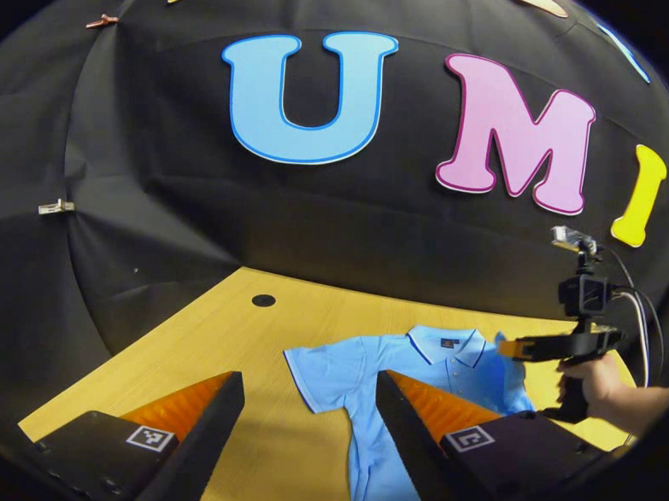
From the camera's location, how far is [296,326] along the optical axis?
510 mm

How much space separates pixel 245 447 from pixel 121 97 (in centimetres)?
88.0

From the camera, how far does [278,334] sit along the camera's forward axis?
48.1 centimetres

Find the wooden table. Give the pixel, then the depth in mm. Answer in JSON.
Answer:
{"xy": [245, 340], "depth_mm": 450}

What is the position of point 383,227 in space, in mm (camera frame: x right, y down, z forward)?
(97, -52, 533)

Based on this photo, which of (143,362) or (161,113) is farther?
(161,113)

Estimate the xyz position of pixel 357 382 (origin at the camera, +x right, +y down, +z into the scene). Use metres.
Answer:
(0.040, 0.234, 0.381)

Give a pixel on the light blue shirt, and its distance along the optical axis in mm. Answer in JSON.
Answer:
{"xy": [364, 368], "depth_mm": 426}

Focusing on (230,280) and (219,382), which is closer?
(219,382)

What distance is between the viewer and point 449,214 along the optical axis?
0.483 meters

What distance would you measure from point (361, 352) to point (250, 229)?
15.50 inches

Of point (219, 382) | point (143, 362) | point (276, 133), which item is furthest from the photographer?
point (276, 133)

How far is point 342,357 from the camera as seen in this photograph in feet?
1.457

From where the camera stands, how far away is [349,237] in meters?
0.566

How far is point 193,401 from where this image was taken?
0.100 meters

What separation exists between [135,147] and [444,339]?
881 millimetres

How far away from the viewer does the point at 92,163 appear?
17.40 inches

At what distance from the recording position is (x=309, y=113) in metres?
0.438

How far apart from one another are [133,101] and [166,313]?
65.5 centimetres
